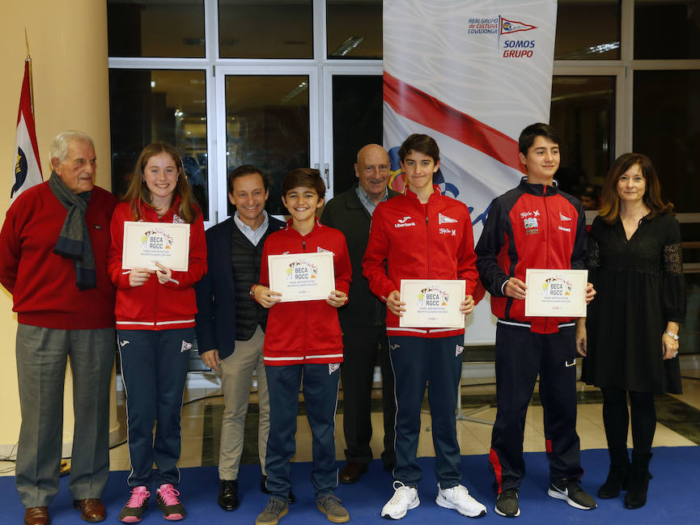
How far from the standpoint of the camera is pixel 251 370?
3.41m

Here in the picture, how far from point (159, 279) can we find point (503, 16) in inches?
114

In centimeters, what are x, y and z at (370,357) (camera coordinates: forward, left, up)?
(373, -11, -52)

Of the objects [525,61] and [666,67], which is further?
[666,67]

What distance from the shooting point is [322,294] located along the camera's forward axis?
3.08 m

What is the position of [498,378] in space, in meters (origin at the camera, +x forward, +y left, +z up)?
(3.35, -0.73, -0.57)

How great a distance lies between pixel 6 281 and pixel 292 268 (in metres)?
1.37

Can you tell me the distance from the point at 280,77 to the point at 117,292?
3393 millimetres

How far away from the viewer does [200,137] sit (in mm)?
6024

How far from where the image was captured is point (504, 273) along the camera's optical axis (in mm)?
3267

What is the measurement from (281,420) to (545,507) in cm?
135

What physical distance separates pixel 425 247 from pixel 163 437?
153cm

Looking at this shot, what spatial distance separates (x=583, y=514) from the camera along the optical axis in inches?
127

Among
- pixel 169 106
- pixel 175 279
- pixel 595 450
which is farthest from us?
pixel 169 106

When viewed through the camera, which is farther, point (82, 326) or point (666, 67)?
point (666, 67)

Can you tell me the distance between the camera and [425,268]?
319 cm

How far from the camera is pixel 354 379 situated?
3725 millimetres

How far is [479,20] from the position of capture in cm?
448

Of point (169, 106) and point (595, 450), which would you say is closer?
point (595, 450)

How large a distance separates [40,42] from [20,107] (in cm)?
51

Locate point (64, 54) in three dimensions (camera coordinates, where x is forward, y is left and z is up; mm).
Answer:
(4079, 1703, 1240)

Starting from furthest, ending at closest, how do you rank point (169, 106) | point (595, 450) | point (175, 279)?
point (169, 106) → point (595, 450) → point (175, 279)

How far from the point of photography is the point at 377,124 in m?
6.12
